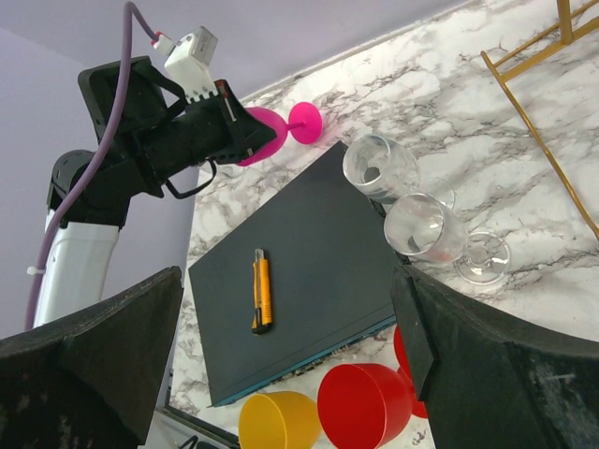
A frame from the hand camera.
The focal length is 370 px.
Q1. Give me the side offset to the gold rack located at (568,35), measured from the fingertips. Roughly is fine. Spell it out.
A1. right: thirty centimetres

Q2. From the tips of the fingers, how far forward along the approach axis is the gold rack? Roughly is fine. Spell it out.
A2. thirty-three centimetres

